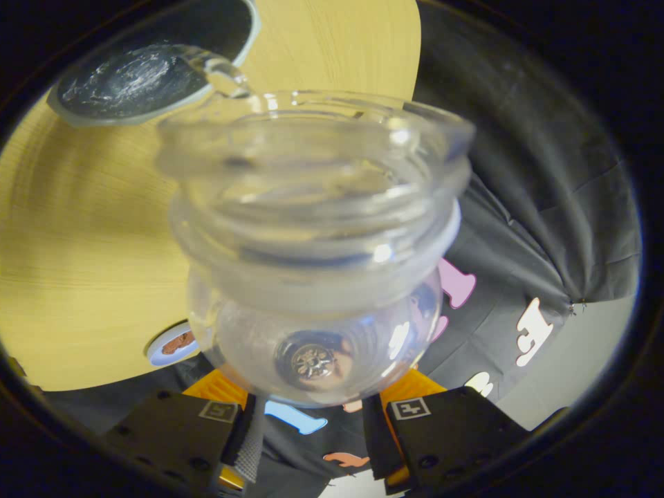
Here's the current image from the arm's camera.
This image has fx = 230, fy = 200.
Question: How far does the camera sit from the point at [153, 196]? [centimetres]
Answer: I'd say 19.6 centimetres.

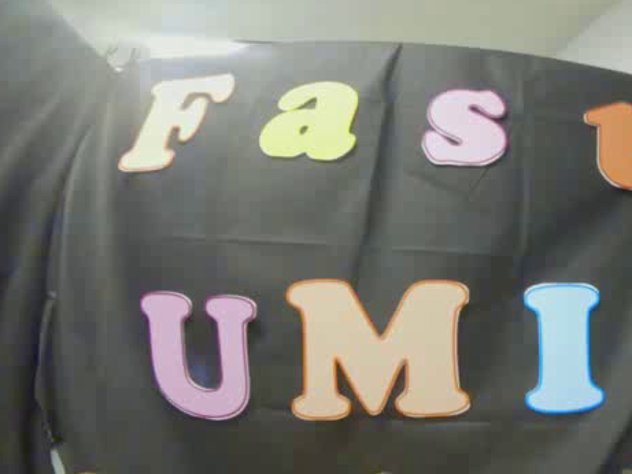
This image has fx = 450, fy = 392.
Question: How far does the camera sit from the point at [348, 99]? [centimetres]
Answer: I'd say 105.1 centimetres.

